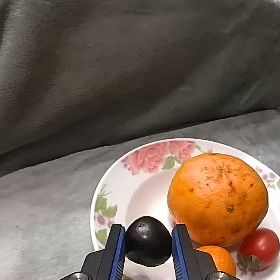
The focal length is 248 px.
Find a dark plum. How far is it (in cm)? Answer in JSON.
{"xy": [148, 241], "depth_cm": 11.3}
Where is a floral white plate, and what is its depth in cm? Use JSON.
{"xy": [137, 158], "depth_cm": 21.0}
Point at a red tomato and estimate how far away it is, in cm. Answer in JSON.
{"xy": [259, 243], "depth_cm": 15.8}
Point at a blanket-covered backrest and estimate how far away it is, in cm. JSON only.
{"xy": [72, 61], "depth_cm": 17.9}
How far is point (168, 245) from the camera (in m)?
0.117
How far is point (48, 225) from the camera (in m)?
0.179
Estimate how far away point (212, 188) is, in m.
0.155
